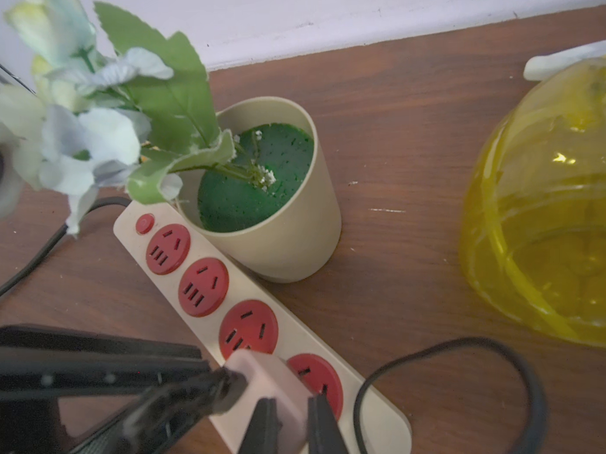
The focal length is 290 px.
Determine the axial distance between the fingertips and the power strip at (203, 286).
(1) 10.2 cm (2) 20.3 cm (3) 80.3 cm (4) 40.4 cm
(1) 10.2 cm
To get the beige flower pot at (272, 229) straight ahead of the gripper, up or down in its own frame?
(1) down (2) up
(2) up
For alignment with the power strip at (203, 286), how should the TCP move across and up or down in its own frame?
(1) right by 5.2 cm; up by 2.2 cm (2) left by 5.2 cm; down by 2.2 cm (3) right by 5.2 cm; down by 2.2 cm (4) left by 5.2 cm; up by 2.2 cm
(2) left by 5.2 cm; down by 2.2 cm
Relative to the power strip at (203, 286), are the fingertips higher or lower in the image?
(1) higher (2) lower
(2) lower
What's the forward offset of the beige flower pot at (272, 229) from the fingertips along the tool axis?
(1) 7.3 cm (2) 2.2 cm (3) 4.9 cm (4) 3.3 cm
(1) 7.3 cm
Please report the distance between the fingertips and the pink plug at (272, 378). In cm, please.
1.6 cm
